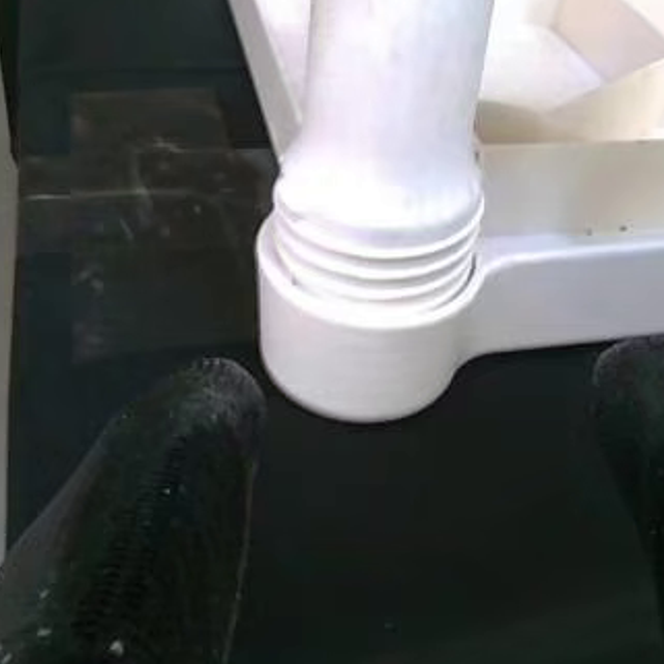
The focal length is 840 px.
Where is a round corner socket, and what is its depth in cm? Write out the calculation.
Position in the image: (356, 363)
Edges: (259, 305), (453, 370)
Apparent span = sqrt((453 - 259)^2 + (370 - 305)^2) = 205 px
True span ≈ 5.1 cm
Depth = focal length * true span / apparent span = 840 * 5.1 / 205 = 20.9 cm
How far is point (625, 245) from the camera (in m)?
0.209
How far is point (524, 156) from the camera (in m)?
0.202
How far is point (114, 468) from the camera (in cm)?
7.3
